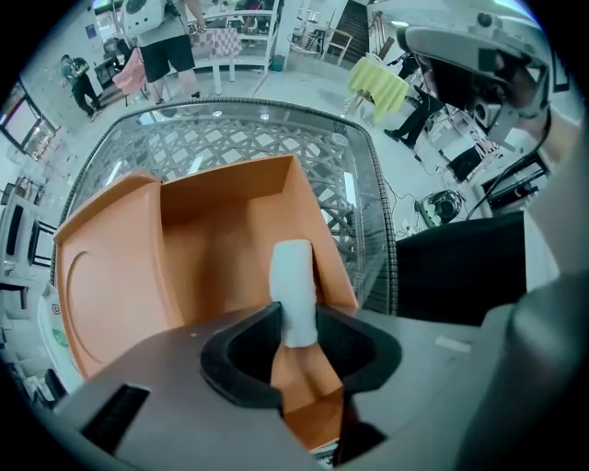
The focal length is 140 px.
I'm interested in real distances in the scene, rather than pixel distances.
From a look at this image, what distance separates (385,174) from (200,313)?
157.7 centimetres

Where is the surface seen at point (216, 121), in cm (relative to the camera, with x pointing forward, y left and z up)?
(18.2, 13.9, 19.6)

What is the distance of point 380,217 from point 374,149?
0.468ft

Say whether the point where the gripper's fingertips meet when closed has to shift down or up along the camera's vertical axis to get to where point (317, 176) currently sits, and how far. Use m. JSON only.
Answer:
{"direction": "up", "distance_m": 0.138}

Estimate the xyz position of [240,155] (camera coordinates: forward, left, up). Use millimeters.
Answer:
(176, 81, 115)

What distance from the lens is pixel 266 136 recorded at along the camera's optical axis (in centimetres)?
19.4

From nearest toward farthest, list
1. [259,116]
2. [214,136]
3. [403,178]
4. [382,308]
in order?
1. [382,308]
2. [214,136]
3. [259,116]
4. [403,178]

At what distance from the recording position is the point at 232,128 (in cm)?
18.5

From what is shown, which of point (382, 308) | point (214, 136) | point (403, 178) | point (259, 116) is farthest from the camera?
point (403, 178)

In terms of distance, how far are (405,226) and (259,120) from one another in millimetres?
1324

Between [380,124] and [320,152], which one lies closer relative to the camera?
[320,152]

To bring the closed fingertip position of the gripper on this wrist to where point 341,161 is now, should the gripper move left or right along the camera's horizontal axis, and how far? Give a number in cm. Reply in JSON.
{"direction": "right", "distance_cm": 6.5}

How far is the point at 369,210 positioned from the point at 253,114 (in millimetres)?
257

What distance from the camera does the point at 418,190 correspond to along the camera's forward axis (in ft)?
4.013

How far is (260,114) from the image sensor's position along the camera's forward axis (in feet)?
0.654

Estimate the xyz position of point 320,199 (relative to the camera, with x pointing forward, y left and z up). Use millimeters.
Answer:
(182, -31, 48)

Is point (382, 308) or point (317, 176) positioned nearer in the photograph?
point (382, 308)

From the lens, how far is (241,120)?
0.627ft

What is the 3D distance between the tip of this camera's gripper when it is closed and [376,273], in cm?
11.0

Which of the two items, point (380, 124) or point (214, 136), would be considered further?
point (380, 124)

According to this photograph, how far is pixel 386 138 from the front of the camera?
54.87 inches

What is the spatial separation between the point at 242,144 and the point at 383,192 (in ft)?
0.752

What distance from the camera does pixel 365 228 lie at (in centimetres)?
18.1

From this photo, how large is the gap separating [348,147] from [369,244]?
0.172 meters

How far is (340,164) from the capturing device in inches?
8.05

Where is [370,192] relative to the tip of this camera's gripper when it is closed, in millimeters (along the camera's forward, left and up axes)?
(88, -106, 119)

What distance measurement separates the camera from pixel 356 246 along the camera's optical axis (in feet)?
0.564
